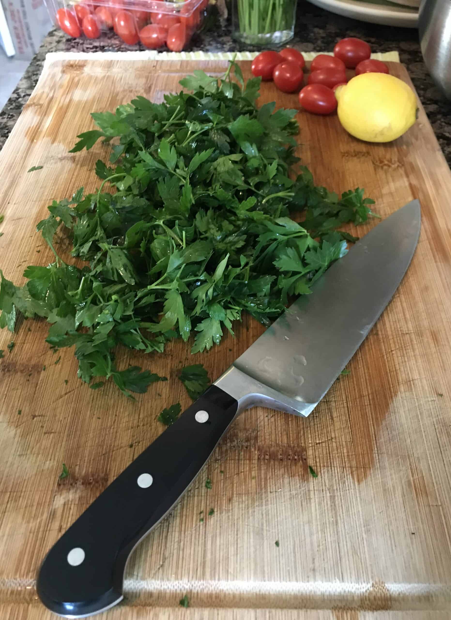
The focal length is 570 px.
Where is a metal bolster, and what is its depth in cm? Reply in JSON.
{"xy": [259, 394], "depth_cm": 31.9}
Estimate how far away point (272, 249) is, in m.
0.361
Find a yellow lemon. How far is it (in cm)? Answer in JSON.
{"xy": [376, 107], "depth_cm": 43.2}
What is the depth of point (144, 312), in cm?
35.2
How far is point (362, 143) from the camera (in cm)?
46.4
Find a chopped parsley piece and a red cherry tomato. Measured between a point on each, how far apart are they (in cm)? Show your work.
Chopped parsley piece: at (194, 380), depth ≈ 33.5 cm
Red cherry tomato: at (318, 99), depth ≈ 47.1 cm
Offset across the image ≈ 23.6 cm
Depth offset = 47.1 − 33.5 = 13.6 cm
Total distance = √(offset across the image² + depth offset²) = √(23.6² + 13.6²) = 27.2 cm
